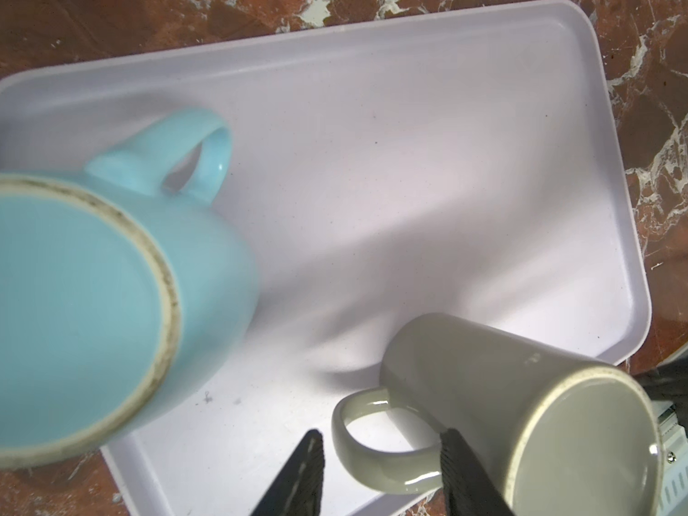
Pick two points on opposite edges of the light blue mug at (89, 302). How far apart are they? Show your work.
Real span ≈ 5.5 cm
Endpoints: (65, 173), (114, 433)
Span in the image = √((114 - 65)² + (433 - 173)²) = 265 px
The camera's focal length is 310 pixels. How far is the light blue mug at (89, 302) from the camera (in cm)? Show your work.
Depth = focal length × real span / span in the image = 310 × 5.5 / 265 = 6.4 cm
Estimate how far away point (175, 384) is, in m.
0.079
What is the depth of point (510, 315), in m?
0.232
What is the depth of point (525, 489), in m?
0.098
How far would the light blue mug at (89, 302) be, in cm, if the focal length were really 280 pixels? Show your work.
Depth = focal length × real span / span in the image = 280 × 5.5 / 265 = 5.8 cm
